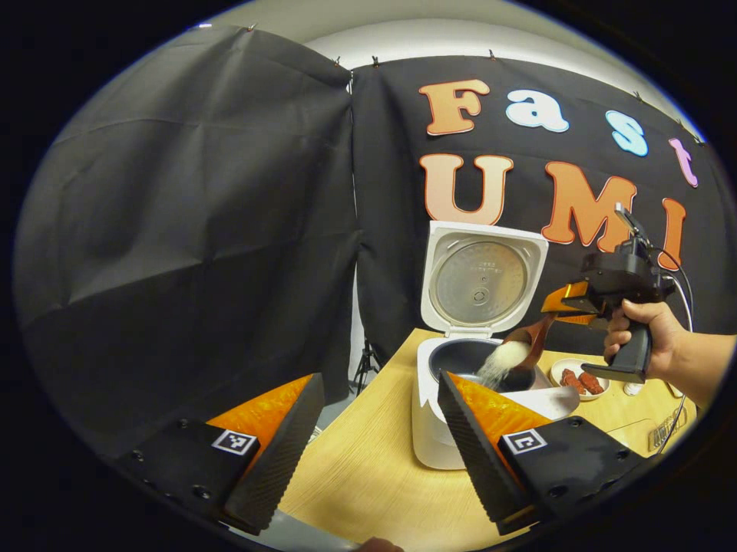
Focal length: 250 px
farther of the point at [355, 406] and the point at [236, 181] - the point at [236, 181]
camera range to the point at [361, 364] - 123.0 centimeters
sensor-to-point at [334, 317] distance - 98.1 centimeters
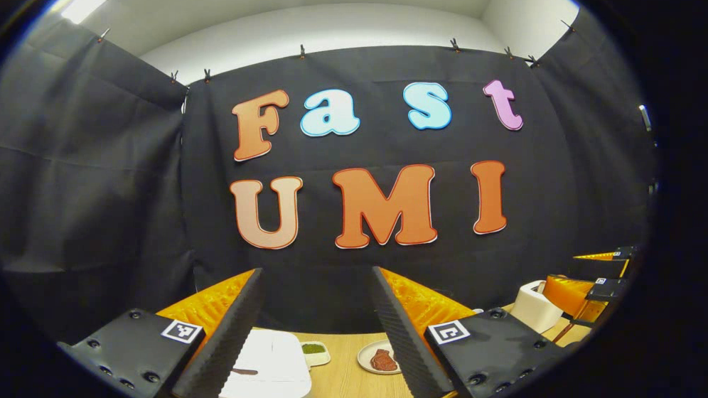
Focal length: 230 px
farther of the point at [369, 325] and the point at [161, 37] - the point at [161, 37]
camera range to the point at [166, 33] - 90.6 centimeters
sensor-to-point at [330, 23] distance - 92.4 centimeters
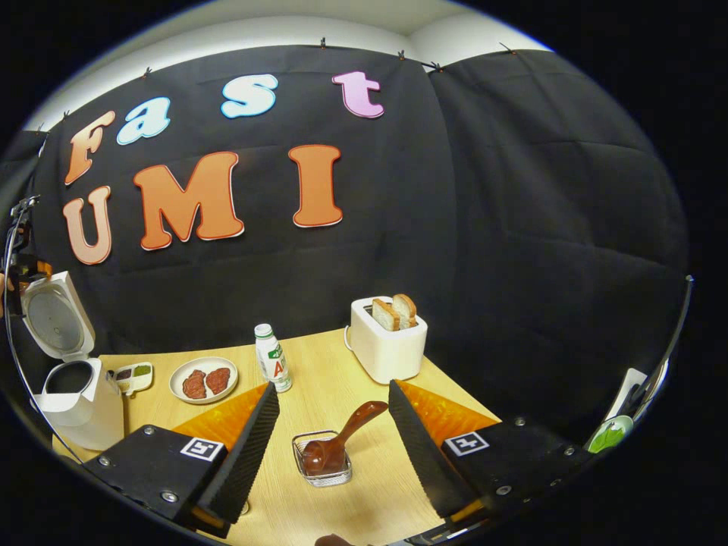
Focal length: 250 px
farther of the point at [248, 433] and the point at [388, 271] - the point at [388, 271]
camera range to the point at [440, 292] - 96.9 centimeters
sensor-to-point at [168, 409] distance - 32.7 centimeters
